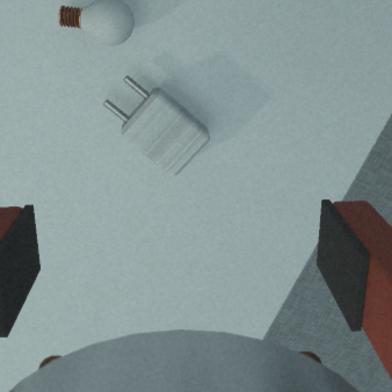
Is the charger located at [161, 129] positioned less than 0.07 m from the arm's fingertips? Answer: nope
